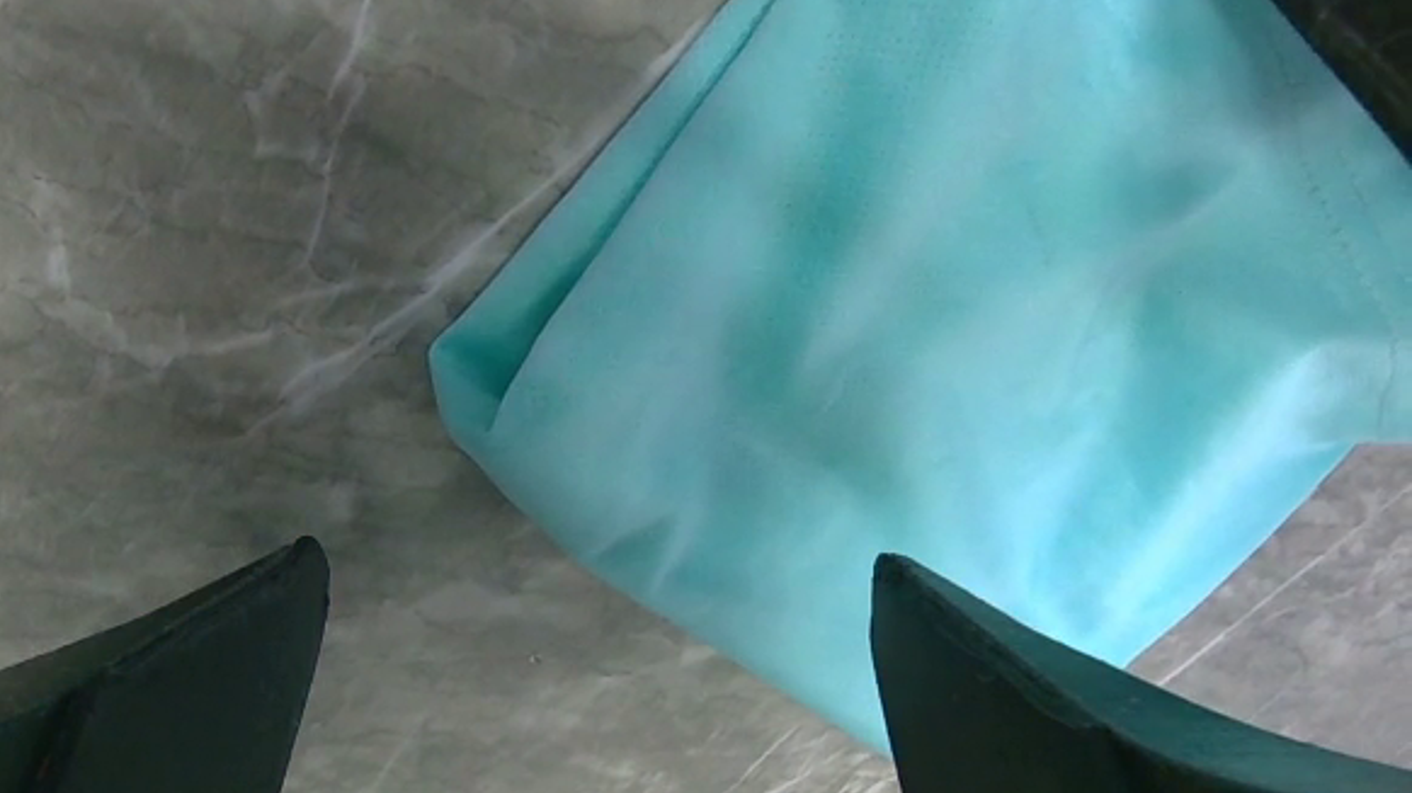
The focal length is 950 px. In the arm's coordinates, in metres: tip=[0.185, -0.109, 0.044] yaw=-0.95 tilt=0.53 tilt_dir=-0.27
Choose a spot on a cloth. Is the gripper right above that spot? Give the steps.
Cloth: at (988, 263)
Spot straight below the gripper: (535, 477)
Error right in the picture ≈ 0.087 m
Error up in the picture ≈ 0.031 m
Picture right, in the arm's axes = (cos(yaw), sin(yaw)) = (cos(-0.95), sin(-0.95)) = (0.582, -0.813)
Picture up, in the arm's axes = (-sin(yaw), cos(yaw)) = (0.813, 0.582)
Move = error right × picture right + error up × picture up = 0.087 × (0.582, -0.813) + 0.031 × (0.813, 0.582) = (0.076, -0.053) m
New position = tip + move = (0.185, -0.109) + (0.076, -0.053) = (0.261, -0.162) m
Length of the move = √(0.076² + (-0.053)²) = 0.093 m
Lined up (within 0.02 m)? 0.093 ≥ 0.02, so no
